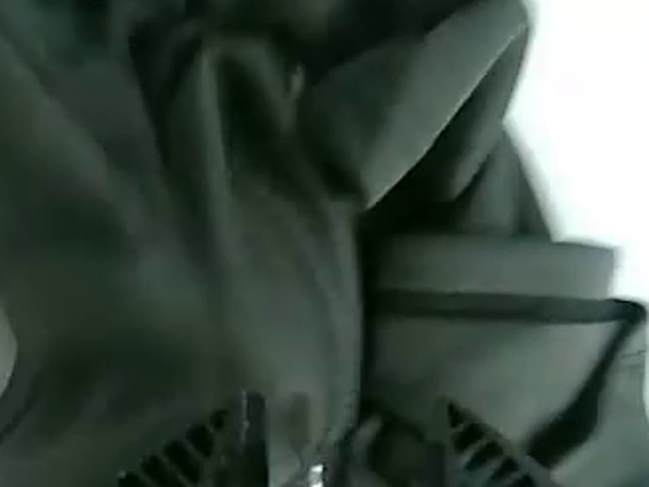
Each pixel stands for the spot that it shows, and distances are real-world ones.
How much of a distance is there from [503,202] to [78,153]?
10.5 cm

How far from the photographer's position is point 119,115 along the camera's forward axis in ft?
0.642

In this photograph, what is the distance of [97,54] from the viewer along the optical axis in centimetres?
20.0

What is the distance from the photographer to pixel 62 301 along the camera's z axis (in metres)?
0.187

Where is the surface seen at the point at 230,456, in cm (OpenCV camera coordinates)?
(-1.3, 2.9, 12.1)

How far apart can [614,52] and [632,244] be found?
5.5 cm

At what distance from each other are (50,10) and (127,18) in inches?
0.65

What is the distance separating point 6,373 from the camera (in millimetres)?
211

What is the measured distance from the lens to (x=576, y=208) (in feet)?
0.831

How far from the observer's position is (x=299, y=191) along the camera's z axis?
0.661 ft

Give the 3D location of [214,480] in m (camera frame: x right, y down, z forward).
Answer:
(-0.014, 0.031, 0.115)

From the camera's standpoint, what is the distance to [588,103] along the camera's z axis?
0.255 m

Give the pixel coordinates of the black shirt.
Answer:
(240,161)

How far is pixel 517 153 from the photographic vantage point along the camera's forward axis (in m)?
0.245
